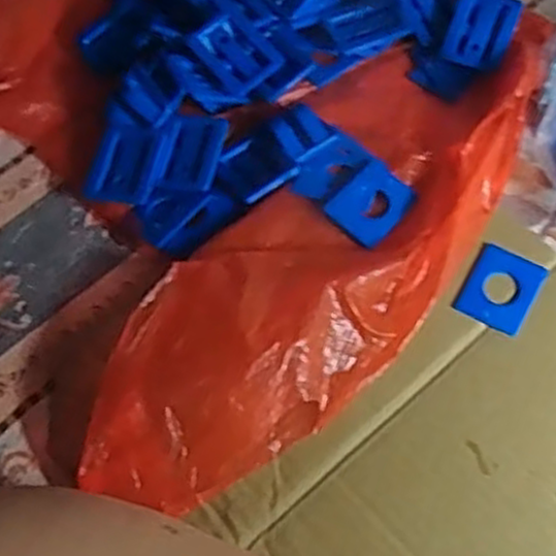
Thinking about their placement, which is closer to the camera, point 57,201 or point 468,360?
point 468,360

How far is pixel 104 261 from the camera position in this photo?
1.360 feet

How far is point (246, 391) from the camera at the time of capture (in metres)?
0.335

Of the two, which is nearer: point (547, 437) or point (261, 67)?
point (547, 437)

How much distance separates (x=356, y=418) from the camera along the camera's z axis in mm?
352

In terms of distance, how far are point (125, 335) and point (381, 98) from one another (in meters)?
0.202

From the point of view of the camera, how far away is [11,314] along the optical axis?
1.331 feet

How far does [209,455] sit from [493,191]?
19.7 centimetres

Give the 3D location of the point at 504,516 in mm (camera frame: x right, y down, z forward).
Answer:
(98, 103, 319)

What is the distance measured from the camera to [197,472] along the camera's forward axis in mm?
338

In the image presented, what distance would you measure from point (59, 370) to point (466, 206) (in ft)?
0.704

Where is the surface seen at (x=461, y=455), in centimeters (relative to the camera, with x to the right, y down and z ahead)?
(8.2, 8.0, 33.5)

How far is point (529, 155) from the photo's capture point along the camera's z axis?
41.3 cm

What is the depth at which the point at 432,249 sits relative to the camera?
37.2 centimetres

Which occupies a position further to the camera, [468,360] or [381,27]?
[381,27]

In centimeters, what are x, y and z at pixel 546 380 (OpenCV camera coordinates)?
(12.5, 4.8, 34.6)

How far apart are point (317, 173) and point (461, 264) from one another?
0.304 ft

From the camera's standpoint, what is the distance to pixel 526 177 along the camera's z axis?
0.411m

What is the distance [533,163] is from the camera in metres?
0.412

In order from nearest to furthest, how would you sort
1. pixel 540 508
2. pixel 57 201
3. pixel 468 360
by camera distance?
pixel 540 508
pixel 468 360
pixel 57 201

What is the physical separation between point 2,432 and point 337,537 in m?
0.165

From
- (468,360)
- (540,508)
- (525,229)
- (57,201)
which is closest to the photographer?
(540,508)

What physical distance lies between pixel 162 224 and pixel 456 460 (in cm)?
19.3
